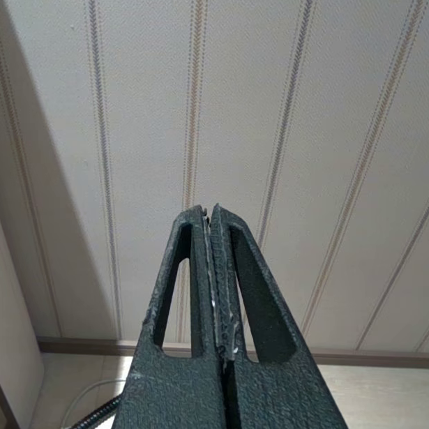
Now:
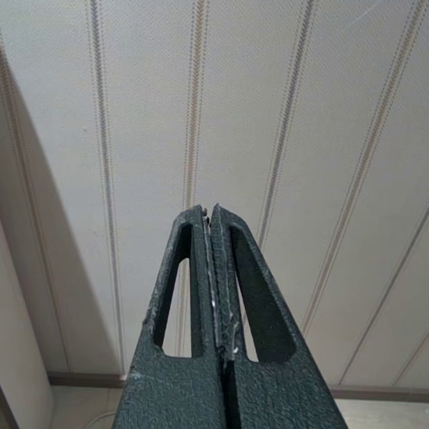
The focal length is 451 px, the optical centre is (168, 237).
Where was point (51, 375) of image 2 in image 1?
[41, 341]
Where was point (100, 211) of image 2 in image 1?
[89, 128]
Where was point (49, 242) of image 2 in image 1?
[32, 169]
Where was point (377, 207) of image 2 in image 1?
[413, 113]
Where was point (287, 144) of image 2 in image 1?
[309, 29]
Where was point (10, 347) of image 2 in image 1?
out of view
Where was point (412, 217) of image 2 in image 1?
out of view
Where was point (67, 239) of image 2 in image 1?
[52, 165]
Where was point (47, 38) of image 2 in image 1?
out of view
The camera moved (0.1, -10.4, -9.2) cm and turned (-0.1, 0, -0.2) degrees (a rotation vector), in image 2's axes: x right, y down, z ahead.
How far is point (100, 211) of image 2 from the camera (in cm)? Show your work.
In image 1: (89, 128)
Lens distortion: small
With the camera's turn undone = (89, 128) rotated by (0.1, 0, 0.2) degrees = (89, 127)
Disparity in y = 127 - 211 = -84 px
Pixels from centre = 127 - 237 = -110 px
Depth = (focal length * move down - pixels from centre * move ahead) / disparity = (451 * (-10.4) - (-110) * (-9.2)) / (-84) = (-4690.4 - 1012) / (-84) = -5702.4 / (-84) = 67.9 cm
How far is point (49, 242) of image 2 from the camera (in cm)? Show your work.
In image 1: (32, 169)
Lens distortion: small
With the camera's turn undone = (32, 169) rotated by (0.1, 0, 0.2) degrees = (32, 168)
Disparity in y = 168 - 242 = -74 px
Pixels from centre = 168 - 237 = -69 px
Depth = (focal length * move down - pixels from centre * move ahead) / disparity = (451 * (-10.4) - (-69) * (-9.2)) / (-74) = (-4690.4 - 634.8) / (-74) = -5325.2 / (-74) = 72.0 cm
